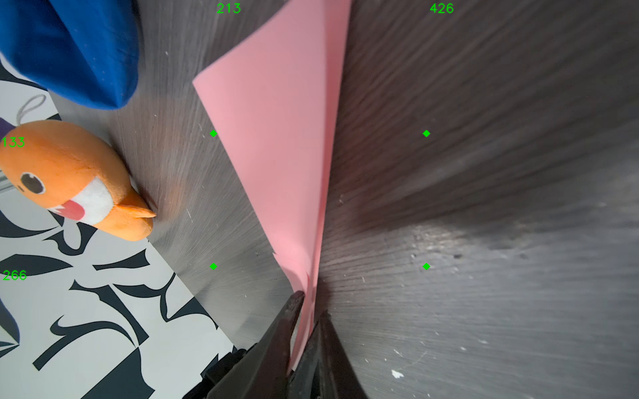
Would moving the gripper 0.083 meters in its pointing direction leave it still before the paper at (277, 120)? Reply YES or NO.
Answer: NO
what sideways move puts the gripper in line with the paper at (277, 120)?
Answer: 0.011 meters left
